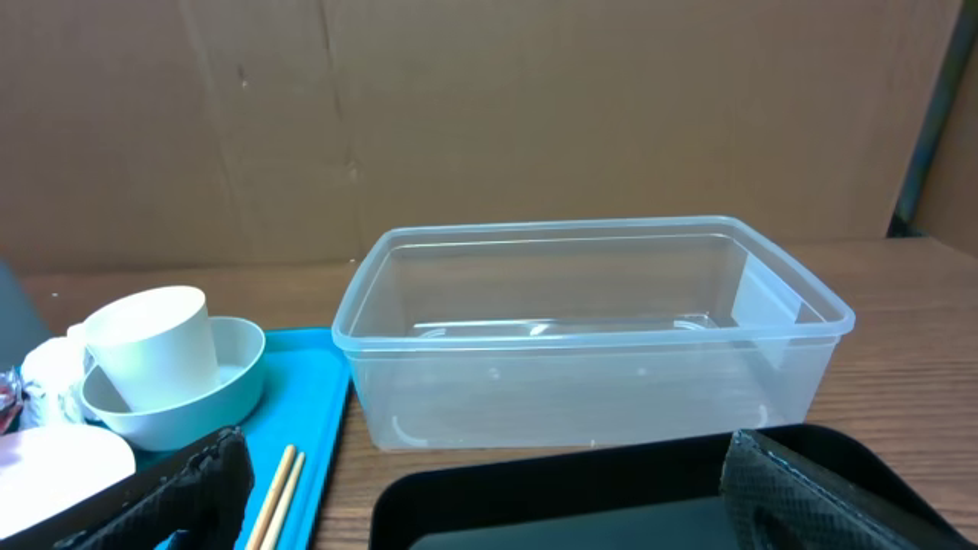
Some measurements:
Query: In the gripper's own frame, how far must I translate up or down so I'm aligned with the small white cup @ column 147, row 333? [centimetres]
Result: down by 11.2 centimetres
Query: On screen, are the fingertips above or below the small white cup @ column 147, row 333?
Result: below
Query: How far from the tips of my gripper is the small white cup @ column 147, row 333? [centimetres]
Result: 34.7 centimetres
